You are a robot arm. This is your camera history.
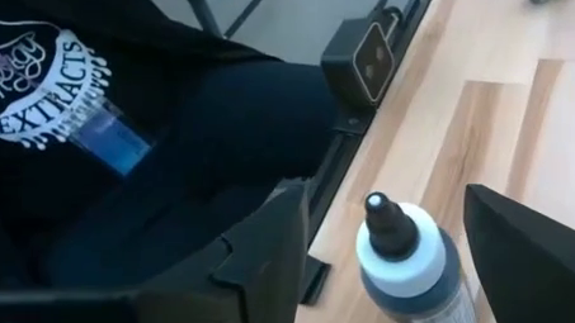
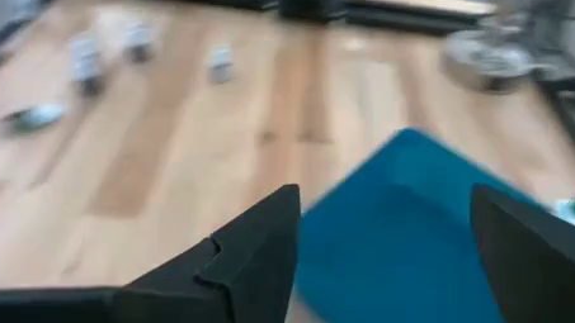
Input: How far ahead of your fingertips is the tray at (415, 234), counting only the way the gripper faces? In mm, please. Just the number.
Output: 233
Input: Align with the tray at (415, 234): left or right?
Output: right
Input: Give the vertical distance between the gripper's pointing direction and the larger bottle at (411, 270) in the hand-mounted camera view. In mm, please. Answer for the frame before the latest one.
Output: down 26
